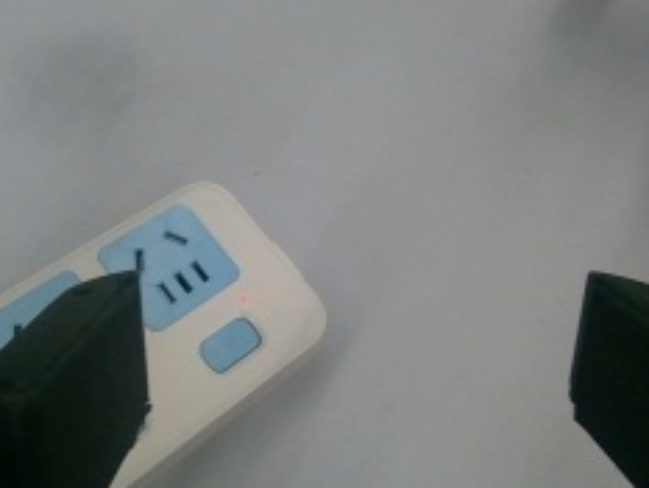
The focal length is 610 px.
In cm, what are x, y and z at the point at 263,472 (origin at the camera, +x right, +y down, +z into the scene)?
(-2.0, 7.6, 19.8)

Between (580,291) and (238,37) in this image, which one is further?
(238,37)

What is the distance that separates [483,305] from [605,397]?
0.488ft

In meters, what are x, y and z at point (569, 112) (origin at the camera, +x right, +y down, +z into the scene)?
(0.114, -0.061, 0.288)

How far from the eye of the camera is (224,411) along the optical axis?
6.93 inches

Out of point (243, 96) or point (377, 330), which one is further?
point (243, 96)

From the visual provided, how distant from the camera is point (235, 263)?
197 millimetres

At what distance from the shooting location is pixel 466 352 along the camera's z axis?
22.7 cm

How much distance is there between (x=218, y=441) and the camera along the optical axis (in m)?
0.20

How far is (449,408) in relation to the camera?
0.710 ft

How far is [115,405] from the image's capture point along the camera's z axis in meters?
0.09

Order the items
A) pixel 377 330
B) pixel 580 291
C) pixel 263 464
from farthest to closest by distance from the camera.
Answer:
1. pixel 580 291
2. pixel 377 330
3. pixel 263 464

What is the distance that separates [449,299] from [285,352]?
3.12 inches

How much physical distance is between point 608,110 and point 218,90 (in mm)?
183

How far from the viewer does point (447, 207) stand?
0.836 feet

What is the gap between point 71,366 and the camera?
0.07 meters

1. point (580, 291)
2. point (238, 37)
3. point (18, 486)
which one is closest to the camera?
point (18, 486)

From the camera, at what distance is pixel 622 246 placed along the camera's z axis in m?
0.26

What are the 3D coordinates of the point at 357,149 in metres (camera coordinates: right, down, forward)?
(0.014, -0.040, 0.262)

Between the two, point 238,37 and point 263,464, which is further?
point 238,37

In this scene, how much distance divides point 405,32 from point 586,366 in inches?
9.28

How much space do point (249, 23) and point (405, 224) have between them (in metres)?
0.12

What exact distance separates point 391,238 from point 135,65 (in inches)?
5.30
